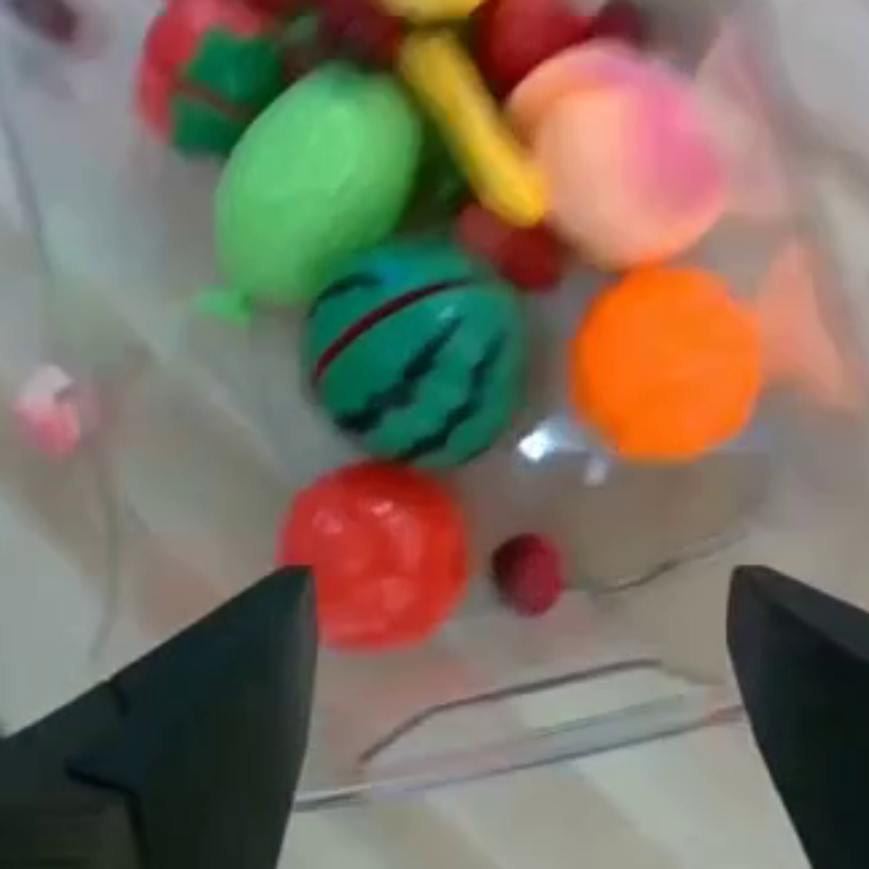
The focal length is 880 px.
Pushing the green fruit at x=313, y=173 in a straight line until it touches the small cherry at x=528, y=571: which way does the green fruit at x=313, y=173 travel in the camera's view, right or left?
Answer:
Right.
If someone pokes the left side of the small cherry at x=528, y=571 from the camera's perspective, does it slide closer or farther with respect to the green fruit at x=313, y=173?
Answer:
Farther.
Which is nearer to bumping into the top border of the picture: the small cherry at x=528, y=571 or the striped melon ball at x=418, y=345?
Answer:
The striped melon ball.
